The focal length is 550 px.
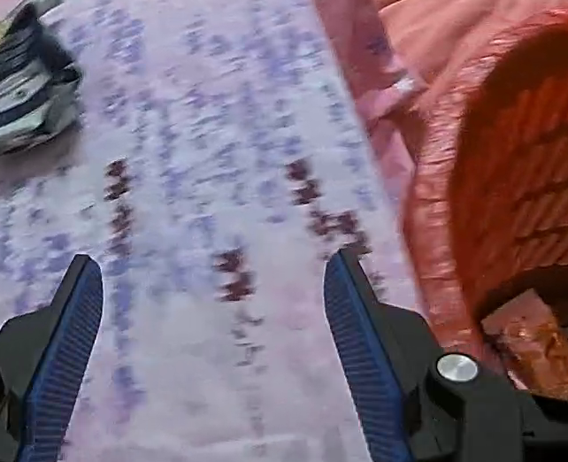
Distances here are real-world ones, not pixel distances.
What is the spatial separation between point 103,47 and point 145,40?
0.88 inches

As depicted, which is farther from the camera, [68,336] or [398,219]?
[398,219]

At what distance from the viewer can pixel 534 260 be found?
1.164 ft

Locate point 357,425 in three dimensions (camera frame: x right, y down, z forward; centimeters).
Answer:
(2.1, 5.3, 14.1)

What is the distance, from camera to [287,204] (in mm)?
185

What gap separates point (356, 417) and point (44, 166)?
155mm

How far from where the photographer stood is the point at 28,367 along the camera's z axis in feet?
0.263

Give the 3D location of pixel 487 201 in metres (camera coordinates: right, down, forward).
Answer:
(0.109, -0.012, 0.277)

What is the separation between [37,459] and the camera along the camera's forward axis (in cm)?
7.1

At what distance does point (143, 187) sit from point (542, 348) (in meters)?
0.313

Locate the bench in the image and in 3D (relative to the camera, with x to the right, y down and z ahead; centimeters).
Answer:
[218,121], at (-2.6, -4.3, 21.1)

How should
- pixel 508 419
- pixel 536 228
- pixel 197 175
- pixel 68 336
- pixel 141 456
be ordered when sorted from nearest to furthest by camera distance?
pixel 508 419
pixel 68 336
pixel 141 456
pixel 197 175
pixel 536 228

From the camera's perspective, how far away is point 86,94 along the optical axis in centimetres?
23.1

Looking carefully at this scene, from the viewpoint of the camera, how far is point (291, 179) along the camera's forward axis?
0.191 meters

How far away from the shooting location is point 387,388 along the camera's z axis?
0.084m

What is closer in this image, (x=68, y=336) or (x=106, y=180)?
(x=68, y=336)

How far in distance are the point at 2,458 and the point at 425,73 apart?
605 millimetres

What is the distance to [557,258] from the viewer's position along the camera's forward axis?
1.167 ft
